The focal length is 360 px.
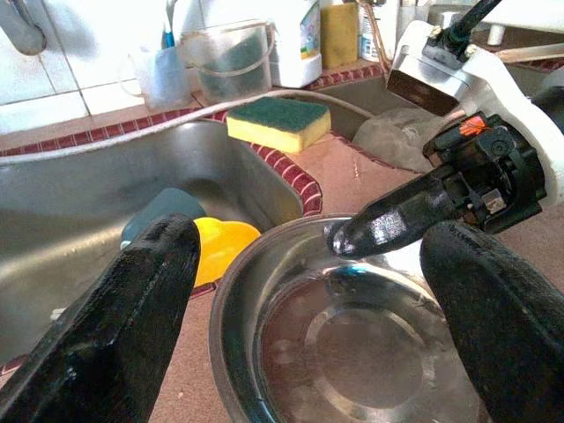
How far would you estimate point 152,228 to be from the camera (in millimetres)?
88

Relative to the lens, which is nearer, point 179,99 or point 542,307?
point 542,307

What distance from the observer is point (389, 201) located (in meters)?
0.193

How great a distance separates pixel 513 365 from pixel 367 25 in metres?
0.651

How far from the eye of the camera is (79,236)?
50.0 centimetres

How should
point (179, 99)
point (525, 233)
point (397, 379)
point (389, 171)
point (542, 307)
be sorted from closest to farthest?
point (542, 307) → point (397, 379) → point (525, 233) → point (389, 171) → point (179, 99)

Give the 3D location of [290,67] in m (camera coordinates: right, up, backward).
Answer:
(0.009, 0.215, -0.522)

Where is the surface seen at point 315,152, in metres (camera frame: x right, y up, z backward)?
(0.033, 0.061, -0.367)

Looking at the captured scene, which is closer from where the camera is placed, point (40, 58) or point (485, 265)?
point (485, 265)

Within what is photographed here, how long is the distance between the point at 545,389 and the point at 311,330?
14.4 cm

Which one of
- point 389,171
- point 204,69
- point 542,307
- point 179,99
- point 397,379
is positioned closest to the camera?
point 542,307

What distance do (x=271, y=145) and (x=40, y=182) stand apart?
1.002 ft

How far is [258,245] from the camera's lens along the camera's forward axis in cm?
20.5

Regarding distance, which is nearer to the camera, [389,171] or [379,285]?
[379,285]

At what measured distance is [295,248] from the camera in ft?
0.713

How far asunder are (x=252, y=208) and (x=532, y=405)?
0.418m

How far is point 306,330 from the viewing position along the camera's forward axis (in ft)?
0.643

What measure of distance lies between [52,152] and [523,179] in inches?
19.03

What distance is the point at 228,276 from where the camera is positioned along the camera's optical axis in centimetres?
18.3

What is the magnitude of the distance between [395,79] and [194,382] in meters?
0.191

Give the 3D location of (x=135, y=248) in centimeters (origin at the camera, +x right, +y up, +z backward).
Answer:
(-3.3, -0.8, -7.7)

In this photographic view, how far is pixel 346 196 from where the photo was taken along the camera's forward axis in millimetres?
298

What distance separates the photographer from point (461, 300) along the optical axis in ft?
0.273
